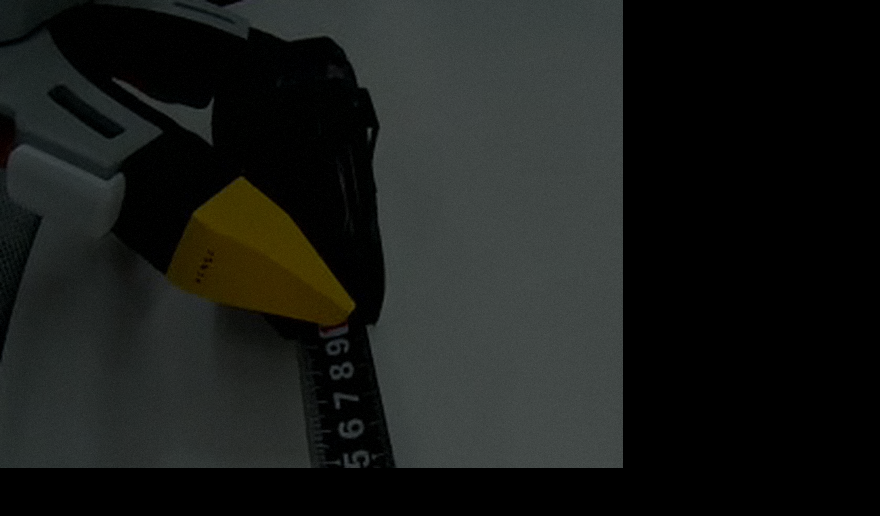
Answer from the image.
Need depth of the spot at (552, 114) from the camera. 22.4 centimetres.
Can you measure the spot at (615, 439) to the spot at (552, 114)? 18.3 centimetres.
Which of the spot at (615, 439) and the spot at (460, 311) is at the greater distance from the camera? The spot at (460, 311).
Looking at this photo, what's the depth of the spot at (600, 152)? 19.6 centimetres.
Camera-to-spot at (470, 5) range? 35.7 centimetres.
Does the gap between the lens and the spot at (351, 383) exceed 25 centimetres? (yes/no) No.
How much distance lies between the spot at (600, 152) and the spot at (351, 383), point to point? 18.2 centimetres.
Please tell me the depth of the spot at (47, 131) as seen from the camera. 10.2 centimetres.
